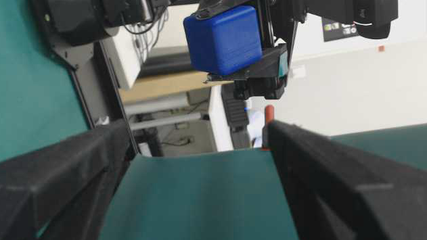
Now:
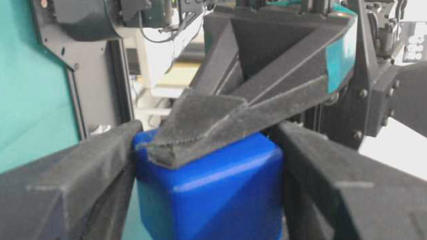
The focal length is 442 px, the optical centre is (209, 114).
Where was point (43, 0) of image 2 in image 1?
[46, 15]
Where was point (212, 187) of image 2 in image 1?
[226, 21]
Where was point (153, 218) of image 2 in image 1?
[200, 50]
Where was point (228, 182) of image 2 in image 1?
[232, 19]
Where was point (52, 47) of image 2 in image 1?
[58, 52]
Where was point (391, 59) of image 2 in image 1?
out of view
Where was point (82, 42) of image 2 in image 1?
[78, 47]
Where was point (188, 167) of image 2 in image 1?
[213, 16]
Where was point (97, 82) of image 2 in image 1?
[91, 81]
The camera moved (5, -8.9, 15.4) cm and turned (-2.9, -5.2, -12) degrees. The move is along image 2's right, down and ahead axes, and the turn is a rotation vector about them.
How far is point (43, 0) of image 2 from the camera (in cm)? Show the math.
Match in image 1: (46, 15)
Lens distortion: small
With the camera's turn undone = (46, 15) rotated by (2.9, 5.2, 12) degrees = (114, -33)
Shift in x = 114 − 43 = 71 px
Pixels from centre = 114 − 209 = -95 px
Depth = (focal length × move right − pixels from centre × move ahead) ÷ shift = (442 × 5 − (-95) × 15.4) ÷ 71 = (2210 − (-1463)) ÷ 71 = 3673 ÷ 71 = 51.7 cm
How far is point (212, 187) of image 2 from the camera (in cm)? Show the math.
Match in image 1: (226, 21)
Lens distortion: small
With the camera's turn undone = (226, 21) rotated by (2.9, 5.2, 12) degrees = (288, 6)
Shift in y = 6 − 187 = -181 px
Pixels from centre = 6 − 114 = -108 px
Depth = (focal length × move down − pixels from centre × move ahead) ÷ shift = (442 × (-8.9) − (-108) × 15.4) ÷ (-181) = (-3933.8 − (-1663.2)) ÷ (-181) = -2270.6 ÷ (-181) = 12.5 cm
